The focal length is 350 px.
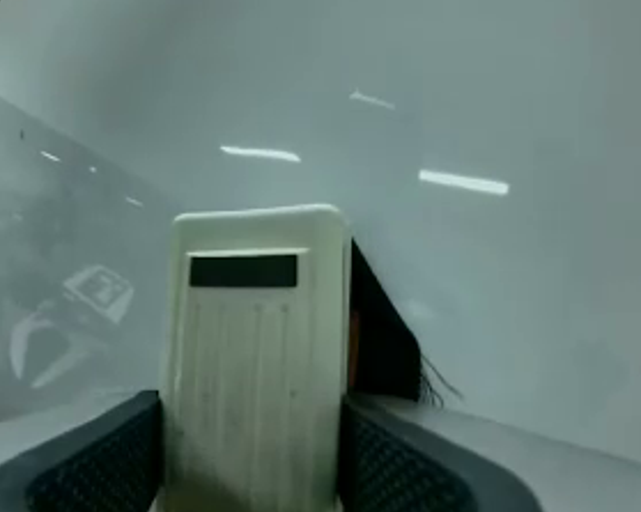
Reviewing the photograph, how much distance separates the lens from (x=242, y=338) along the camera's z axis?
86 mm

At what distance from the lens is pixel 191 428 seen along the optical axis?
84 mm

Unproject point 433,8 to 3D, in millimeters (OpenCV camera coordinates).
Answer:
(57, -113, 141)

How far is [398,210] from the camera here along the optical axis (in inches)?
4.90

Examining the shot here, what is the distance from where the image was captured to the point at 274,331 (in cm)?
8.6

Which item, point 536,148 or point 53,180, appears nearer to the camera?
point 536,148

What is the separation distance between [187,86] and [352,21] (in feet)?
0.300

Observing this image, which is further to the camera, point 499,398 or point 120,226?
point 120,226

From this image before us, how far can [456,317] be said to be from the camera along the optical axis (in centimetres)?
11.3

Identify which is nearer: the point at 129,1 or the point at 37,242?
the point at 37,242

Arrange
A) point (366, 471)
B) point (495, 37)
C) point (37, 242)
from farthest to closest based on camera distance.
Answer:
point (37, 242)
point (495, 37)
point (366, 471)

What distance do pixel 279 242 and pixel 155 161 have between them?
0.344ft

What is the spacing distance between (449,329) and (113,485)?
10.4 cm

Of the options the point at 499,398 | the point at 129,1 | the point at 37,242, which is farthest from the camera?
the point at 129,1

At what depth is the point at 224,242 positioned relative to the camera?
90 mm

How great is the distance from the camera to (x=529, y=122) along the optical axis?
0.396ft

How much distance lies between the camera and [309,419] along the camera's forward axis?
84 mm

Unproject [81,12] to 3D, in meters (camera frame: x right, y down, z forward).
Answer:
(-0.207, -0.224, 0.222)

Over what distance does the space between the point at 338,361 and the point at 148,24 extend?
0.796ft

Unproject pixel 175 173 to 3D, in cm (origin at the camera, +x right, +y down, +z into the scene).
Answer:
(-6.7, -3.9, 15.0)

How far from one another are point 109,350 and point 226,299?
9.0 centimetres

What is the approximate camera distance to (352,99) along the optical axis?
13.8 centimetres

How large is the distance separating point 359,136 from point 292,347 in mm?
88
